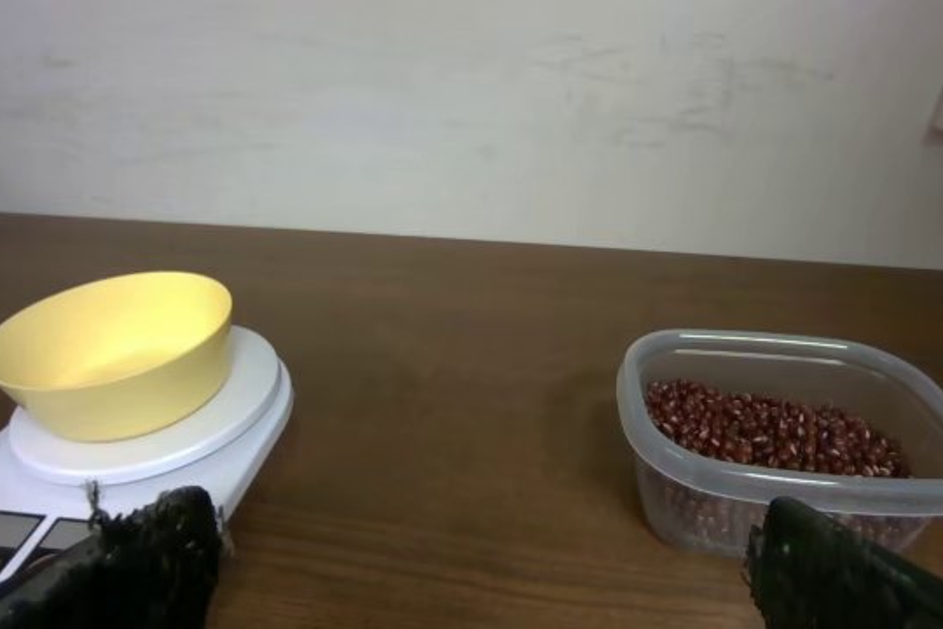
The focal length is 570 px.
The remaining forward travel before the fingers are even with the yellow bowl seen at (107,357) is 234 mm.
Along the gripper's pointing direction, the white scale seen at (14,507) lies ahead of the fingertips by 139 mm.
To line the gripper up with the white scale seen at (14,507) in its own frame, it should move 237 mm left and 131 mm down.
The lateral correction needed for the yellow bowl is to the left.
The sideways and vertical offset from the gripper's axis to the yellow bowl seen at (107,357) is 242 mm left and 99 mm down.
